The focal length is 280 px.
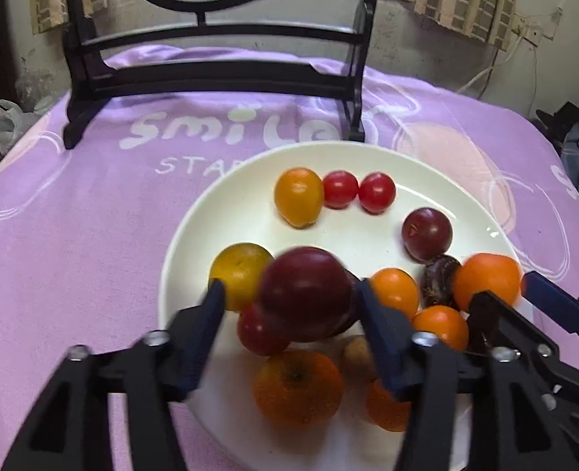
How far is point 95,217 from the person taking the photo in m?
0.196

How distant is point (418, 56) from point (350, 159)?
33.12 inches

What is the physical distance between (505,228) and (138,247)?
33.4 centimetres

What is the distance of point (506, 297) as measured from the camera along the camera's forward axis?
0.119m

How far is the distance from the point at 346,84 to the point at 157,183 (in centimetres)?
22.0

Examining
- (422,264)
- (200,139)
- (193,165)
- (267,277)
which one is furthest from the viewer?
(200,139)

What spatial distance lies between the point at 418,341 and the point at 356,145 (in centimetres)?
19.2

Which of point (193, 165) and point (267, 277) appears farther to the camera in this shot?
point (193, 165)

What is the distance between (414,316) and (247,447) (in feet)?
0.374

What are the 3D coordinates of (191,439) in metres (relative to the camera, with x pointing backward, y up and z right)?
(-0.122, -0.118, -0.055)

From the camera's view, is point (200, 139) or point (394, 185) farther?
point (200, 139)

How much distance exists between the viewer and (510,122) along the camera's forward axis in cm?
35.1

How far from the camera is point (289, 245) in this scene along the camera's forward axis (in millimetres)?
199

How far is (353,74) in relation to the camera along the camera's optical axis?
251 mm

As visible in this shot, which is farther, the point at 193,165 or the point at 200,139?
the point at 200,139

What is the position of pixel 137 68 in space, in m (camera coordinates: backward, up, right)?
(-0.261, 0.200, -0.188)

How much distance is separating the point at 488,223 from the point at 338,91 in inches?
8.21

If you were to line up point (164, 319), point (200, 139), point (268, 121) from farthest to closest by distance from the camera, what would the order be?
point (268, 121) > point (200, 139) > point (164, 319)

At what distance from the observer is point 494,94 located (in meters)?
0.765

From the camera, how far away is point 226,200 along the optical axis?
0.626ft

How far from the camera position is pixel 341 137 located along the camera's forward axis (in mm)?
280

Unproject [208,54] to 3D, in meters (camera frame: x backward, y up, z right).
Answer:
(-0.358, 0.280, -0.128)

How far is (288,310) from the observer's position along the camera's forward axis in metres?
0.098
